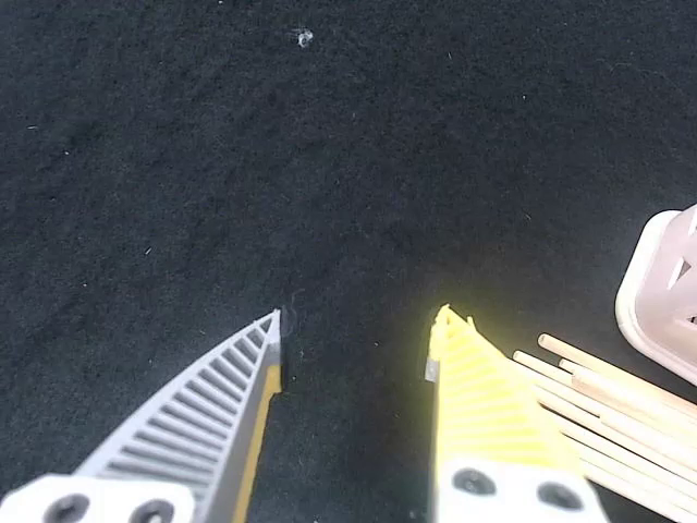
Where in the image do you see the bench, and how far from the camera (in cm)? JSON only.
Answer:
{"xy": [328, 131], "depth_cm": 22.4}

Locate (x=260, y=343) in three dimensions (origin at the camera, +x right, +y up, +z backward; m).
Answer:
(-0.018, -0.021, -0.119)

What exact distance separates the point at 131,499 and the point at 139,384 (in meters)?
0.130

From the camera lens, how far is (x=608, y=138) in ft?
0.792

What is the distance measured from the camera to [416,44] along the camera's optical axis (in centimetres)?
24.3

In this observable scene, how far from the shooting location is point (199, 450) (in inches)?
3.29

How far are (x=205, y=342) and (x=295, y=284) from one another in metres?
0.042

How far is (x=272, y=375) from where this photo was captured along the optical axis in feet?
0.376

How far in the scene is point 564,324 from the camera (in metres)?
0.211

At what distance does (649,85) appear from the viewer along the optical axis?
25.4 centimetres

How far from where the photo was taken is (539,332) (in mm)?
209

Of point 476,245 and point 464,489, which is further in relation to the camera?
point 476,245

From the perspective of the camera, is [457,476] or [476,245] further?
[476,245]

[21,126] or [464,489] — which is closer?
[464,489]

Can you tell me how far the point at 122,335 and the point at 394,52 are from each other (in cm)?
17.6

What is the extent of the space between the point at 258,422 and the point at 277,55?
0.181 metres

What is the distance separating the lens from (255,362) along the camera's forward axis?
0.362ft

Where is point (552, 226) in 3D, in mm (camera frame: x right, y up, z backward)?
(98, 13, -223)
